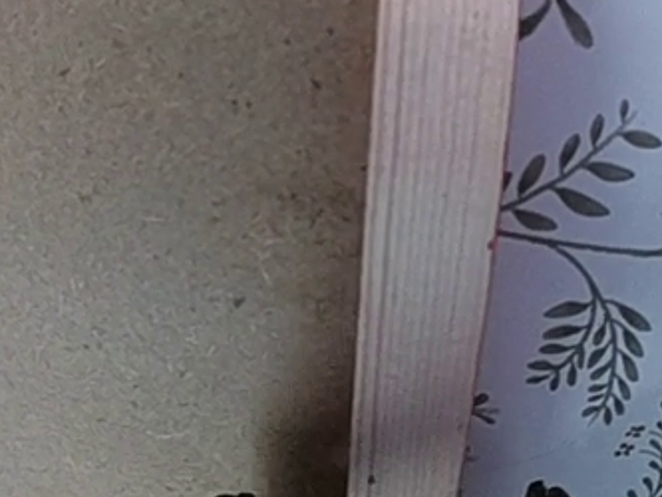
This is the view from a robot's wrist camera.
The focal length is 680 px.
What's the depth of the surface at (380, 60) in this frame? About 0.079 meters
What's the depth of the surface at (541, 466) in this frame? About 0.105 meters
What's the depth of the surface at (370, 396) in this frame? About 0.093 meters
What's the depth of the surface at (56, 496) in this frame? About 0.130 meters
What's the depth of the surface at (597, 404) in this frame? About 0.100 meters
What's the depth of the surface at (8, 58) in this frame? About 0.100 meters
